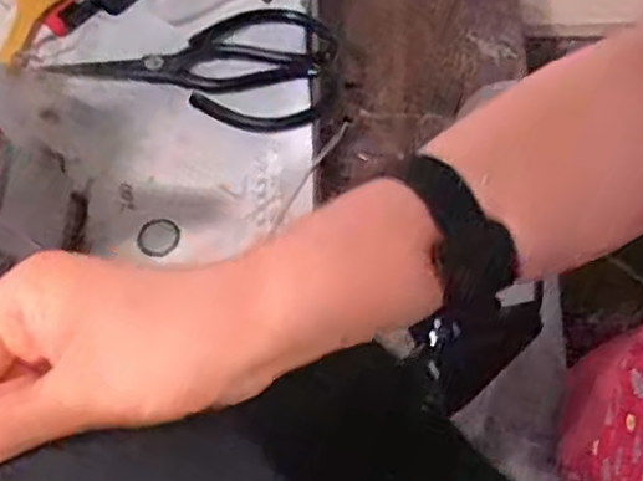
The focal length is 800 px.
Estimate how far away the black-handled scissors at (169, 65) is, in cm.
53.5
